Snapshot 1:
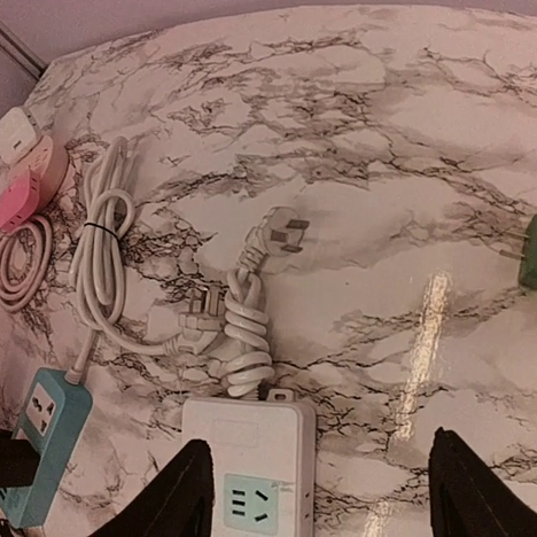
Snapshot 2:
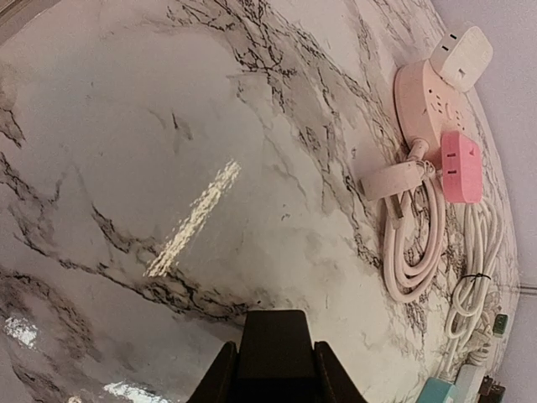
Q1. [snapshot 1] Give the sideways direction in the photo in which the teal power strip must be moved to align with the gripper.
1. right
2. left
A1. 1. right

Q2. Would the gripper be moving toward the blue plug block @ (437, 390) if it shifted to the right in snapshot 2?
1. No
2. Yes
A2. 2. Yes

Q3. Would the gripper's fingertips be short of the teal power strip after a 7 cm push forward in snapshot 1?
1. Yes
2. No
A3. 1. Yes

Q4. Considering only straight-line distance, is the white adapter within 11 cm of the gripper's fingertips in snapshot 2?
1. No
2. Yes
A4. 1. No

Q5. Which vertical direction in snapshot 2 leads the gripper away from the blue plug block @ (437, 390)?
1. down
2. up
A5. 2. up

